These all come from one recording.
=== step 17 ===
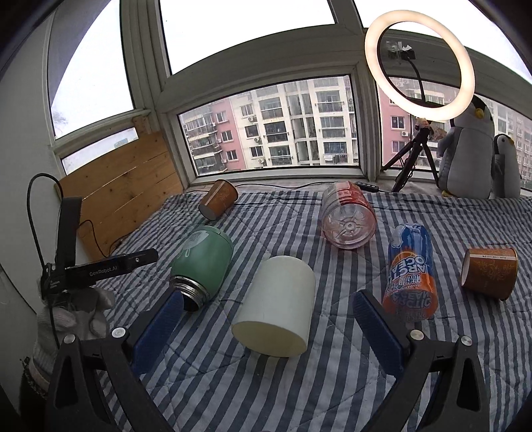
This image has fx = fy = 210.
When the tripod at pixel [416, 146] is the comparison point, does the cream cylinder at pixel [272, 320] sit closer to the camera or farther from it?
closer
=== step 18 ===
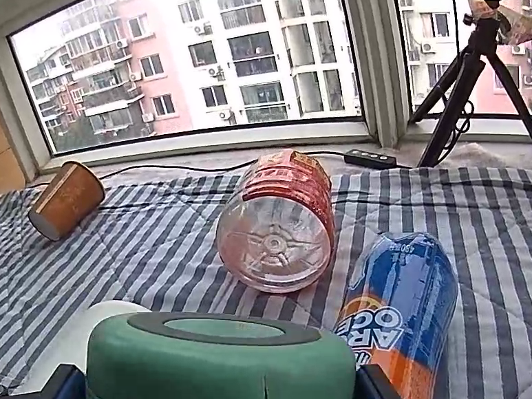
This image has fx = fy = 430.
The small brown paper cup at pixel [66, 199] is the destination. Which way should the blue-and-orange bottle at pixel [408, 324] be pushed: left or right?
left
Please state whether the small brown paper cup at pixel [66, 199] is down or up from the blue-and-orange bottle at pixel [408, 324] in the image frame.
up
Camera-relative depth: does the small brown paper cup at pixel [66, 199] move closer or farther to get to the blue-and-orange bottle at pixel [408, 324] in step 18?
closer
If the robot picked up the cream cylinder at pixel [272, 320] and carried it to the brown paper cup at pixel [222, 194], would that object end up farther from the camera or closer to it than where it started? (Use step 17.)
farther
